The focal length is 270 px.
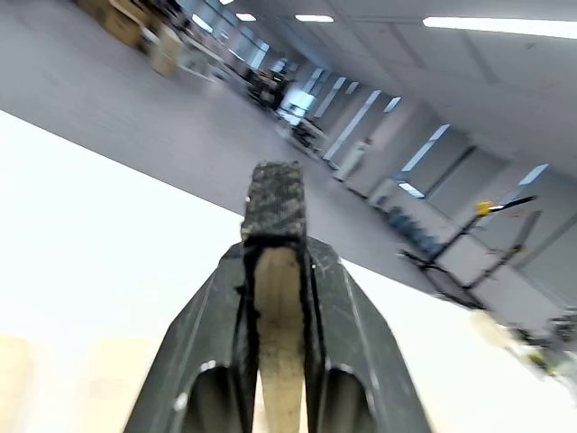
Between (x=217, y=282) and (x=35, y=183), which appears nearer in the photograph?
(x=217, y=282)

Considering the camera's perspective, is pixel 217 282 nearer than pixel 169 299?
Yes

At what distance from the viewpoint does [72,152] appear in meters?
0.339

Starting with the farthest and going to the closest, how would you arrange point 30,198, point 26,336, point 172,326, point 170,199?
point 170,199 > point 30,198 > point 26,336 > point 172,326

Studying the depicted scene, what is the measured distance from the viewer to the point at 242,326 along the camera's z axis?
0.201 ft

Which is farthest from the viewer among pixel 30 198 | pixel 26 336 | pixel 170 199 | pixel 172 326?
pixel 170 199

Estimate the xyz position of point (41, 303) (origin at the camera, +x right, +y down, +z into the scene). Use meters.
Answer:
(-0.176, 0.052, 0.195)

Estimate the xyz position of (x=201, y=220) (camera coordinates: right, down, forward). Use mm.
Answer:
(-127, -15, 398)

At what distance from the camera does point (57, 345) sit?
181 mm

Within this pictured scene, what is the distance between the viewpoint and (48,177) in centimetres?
28.7

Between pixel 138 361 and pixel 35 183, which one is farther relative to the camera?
pixel 35 183

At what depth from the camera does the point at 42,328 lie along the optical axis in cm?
18.3

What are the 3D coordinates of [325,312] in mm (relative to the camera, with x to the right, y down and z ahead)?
(8, 18, 61)

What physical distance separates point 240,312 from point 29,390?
181mm

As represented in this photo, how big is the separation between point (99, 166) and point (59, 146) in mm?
46

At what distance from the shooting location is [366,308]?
63 mm

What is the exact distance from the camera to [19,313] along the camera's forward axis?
181 millimetres

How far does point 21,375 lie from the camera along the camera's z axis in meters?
0.157

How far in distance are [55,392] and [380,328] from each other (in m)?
0.203

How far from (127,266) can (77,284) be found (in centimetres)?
4.6

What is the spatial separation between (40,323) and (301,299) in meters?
0.215

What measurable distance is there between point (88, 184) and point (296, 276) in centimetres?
34.9

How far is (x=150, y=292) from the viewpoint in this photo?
256mm
